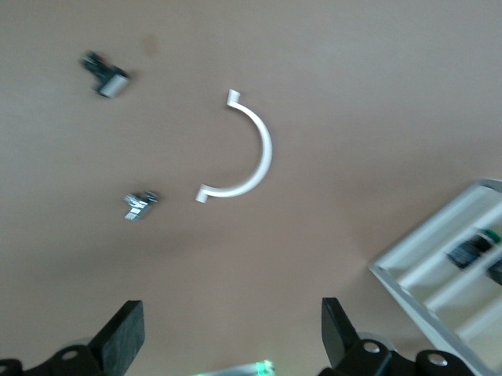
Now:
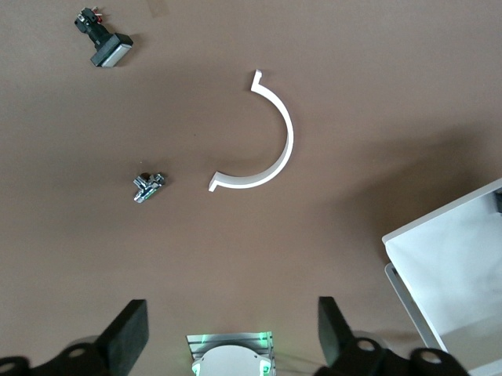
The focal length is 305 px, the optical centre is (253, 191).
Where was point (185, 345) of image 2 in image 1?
out of view
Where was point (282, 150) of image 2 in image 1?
[261, 158]
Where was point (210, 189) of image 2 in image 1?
[199, 200]
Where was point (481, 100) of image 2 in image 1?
[413, 104]
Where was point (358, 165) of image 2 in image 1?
[328, 167]
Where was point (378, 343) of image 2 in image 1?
on the gripper
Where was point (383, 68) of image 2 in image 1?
[333, 83]
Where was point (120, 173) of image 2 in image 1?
[114, 194]
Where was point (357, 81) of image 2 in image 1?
[314, 95]
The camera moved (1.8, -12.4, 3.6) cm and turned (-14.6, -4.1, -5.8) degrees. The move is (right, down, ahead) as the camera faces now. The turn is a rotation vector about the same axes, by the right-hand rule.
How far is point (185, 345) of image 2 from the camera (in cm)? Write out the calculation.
In image 1: out of view, so can't triangulate
Estimated depth ≈ 70.7 cm
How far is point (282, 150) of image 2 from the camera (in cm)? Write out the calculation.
In image 1: (261, 158)
Lens distortion: small
With the camera's turn undone = (261, 158) rotated by (14.6, 4.1, 5.8) degrees = (292, 77)
Parallax in y = 77 − 150 = -73 px
Pixels from centre = 77 − 191 = -114 px
Depth = (focal length × move down − pixels from centre × move ahead) / parallax = (305 × (-12.4) − (-114) × 3.6) / (-73) = (-3782 − (-410.4)) / (-73) = -3371.6 / (-73) = 46.2 cm
